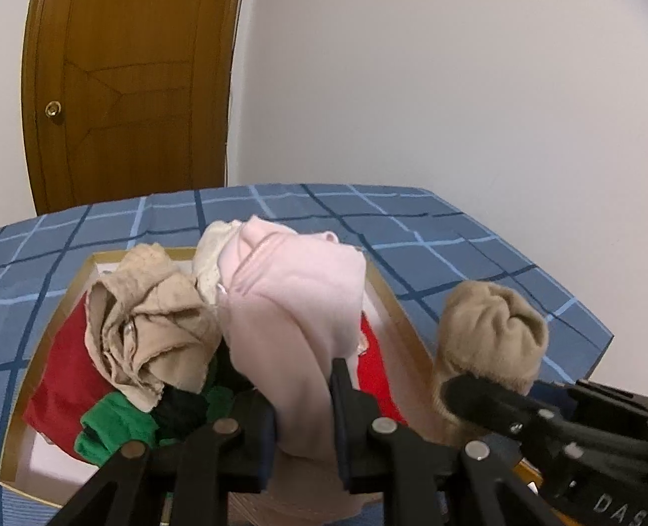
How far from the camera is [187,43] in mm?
956

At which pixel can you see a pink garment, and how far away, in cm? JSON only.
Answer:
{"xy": [294, 310], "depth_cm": 10.1}

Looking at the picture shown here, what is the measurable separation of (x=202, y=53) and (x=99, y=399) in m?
1.41

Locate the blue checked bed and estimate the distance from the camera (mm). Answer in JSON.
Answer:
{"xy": [439, 245], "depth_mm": 467}

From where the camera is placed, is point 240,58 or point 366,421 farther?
point 240,58

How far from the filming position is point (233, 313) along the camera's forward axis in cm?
10.0

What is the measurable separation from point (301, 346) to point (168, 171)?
1.41 m

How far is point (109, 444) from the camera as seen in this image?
0.10 meters

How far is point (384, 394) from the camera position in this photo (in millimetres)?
180

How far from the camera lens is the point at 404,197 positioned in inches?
25.88

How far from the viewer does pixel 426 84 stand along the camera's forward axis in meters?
0.67

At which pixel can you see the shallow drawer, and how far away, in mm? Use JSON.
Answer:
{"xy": [65, 300], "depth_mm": 205}

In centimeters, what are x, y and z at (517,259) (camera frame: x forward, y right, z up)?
(48.4, 35.7, 1.5)

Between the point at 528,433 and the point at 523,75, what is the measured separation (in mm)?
721

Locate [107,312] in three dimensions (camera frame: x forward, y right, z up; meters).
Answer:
(0.124, -0.109, -0.023)

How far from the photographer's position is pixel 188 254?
304 millimetres

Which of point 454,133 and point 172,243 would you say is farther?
point 454,133

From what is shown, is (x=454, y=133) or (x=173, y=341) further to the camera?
(x=454, y=133)

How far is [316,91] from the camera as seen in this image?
3.132 ft

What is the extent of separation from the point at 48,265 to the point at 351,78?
36.12 inches
